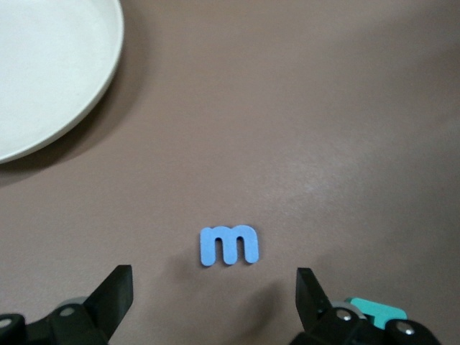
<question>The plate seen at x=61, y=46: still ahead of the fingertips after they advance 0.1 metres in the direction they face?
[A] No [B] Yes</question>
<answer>A</answer>
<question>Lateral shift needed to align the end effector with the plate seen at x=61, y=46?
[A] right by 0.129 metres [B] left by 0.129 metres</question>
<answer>B</answer>
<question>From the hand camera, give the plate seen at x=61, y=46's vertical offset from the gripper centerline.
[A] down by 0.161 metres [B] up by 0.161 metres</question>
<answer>B</answer>
